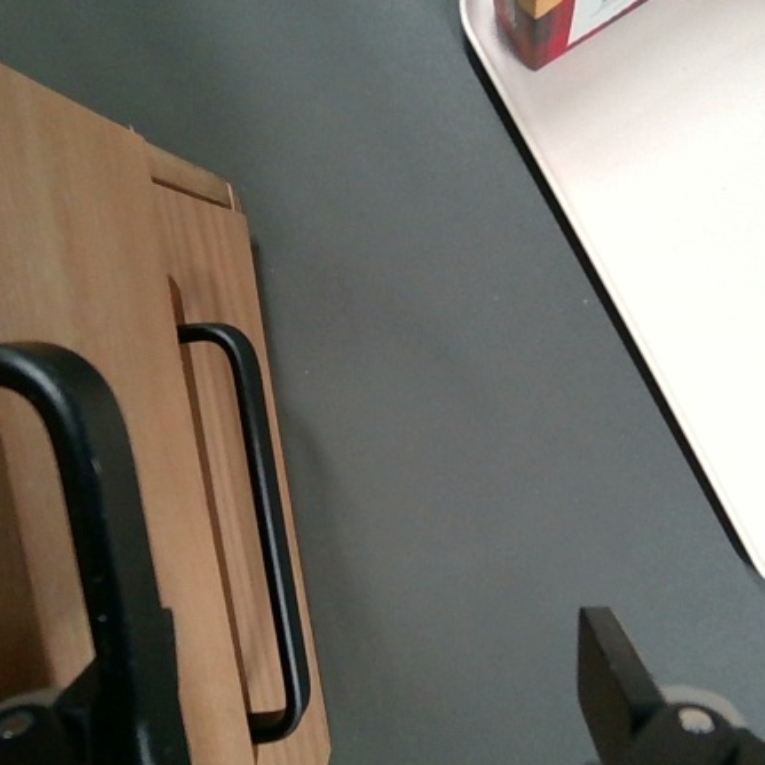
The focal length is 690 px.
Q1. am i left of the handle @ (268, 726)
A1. no

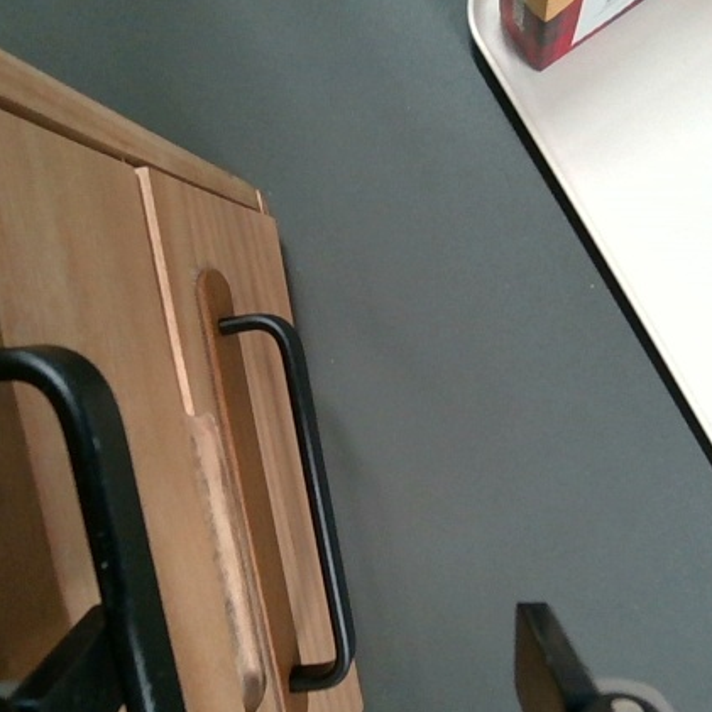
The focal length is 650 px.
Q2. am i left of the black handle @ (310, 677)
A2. no

